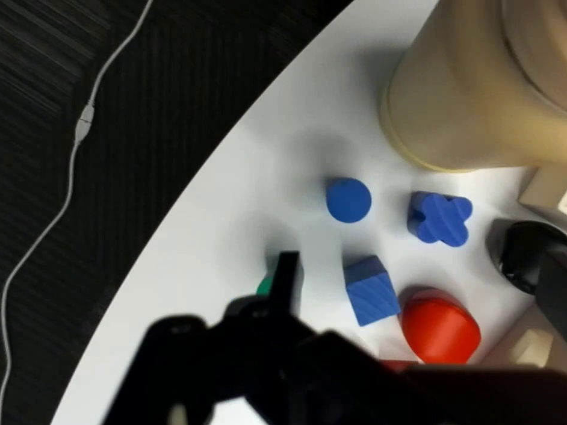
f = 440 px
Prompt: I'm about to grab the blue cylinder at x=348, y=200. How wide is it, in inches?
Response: I'd say 1.1 in.

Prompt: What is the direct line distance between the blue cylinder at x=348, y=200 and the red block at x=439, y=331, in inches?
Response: It's about 4.5 in.

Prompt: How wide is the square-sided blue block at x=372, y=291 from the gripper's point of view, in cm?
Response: 2.9 cm, roughly.

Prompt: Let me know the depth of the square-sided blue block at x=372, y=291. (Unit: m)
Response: 0.290 m or so.

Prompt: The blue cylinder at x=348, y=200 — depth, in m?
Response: Around 0.282 m.

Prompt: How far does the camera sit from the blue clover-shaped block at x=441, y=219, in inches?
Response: Somewhere near 12.1 in.

